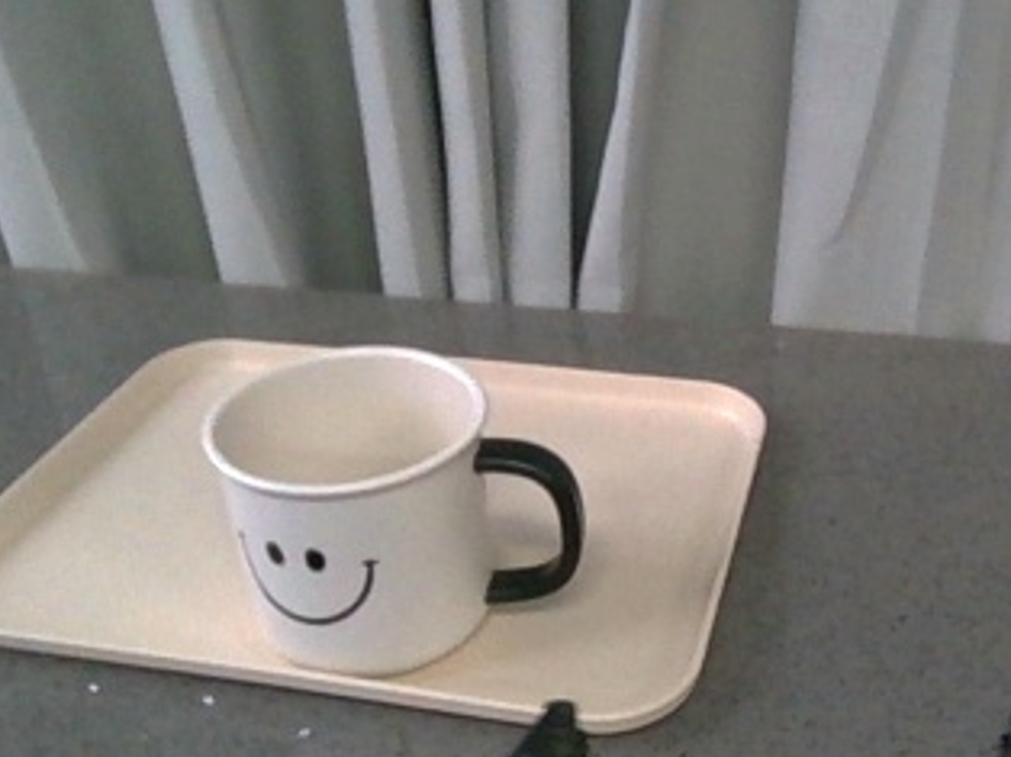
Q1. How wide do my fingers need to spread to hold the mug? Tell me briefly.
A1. Measured across, the mug comes to 108 mm.

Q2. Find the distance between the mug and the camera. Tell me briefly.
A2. The mug appears at a camera distance of 481 mm.

